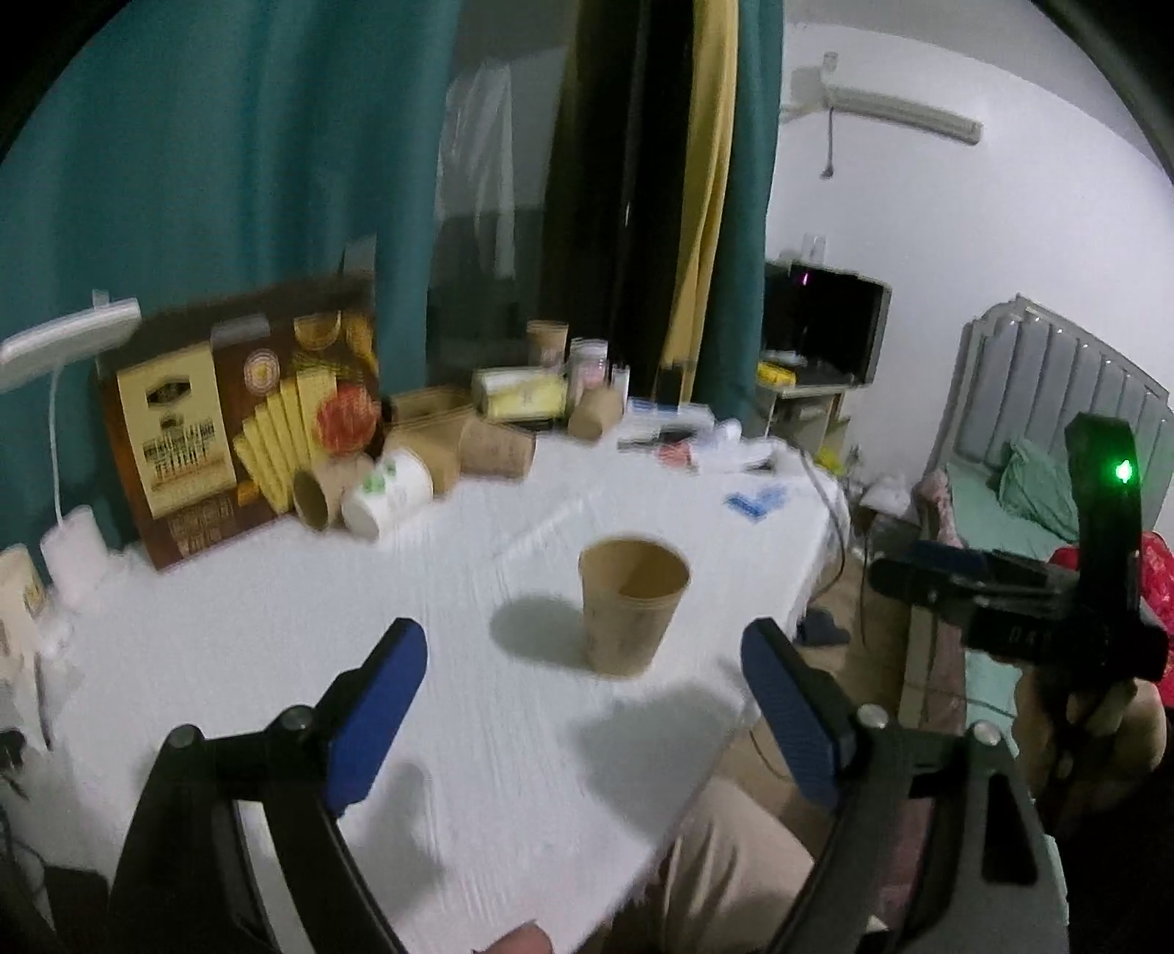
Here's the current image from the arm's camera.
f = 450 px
If x were measured rightward from the left edge, which of the cracker box at (230, 395) and the image centre would have the higher x, the object or the centre?
the centre

In a left-to-right mirrored copy of this picture, which half holds the cracker box at (230, 395): right or left?
right

